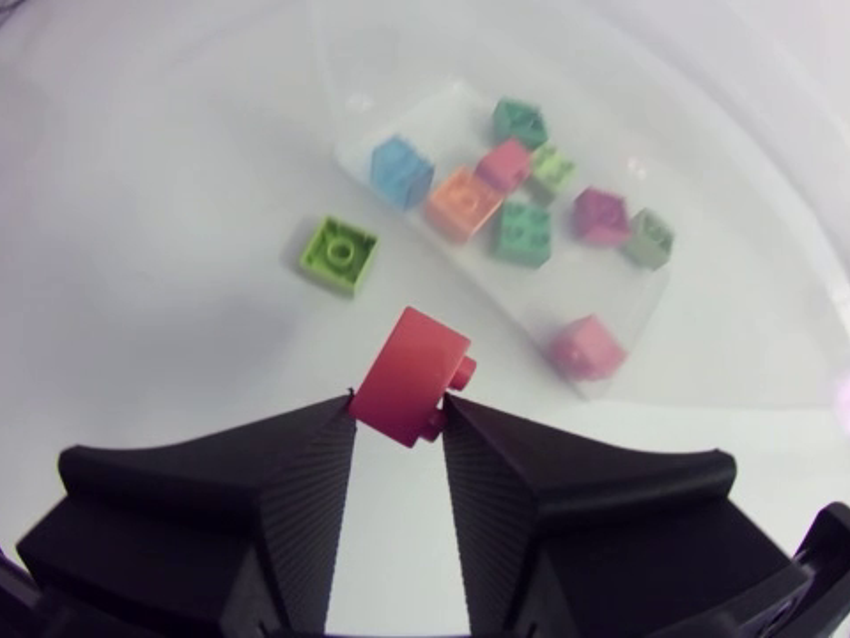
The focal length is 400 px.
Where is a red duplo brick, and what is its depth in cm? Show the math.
Pixel: (415, 371)
Endpoints: (385, 434), (446, 326)
Size in the image = √((446 − 385)² + (434 − 326)²) = 124 px
Physical size ≈ 3.2 cm
Distance = focal length × physical size / size in the image = 400 × 3.2 / 124 = 10.3 cm
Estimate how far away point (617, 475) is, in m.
0.042
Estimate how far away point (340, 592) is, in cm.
16.6
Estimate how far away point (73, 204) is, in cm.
20.8
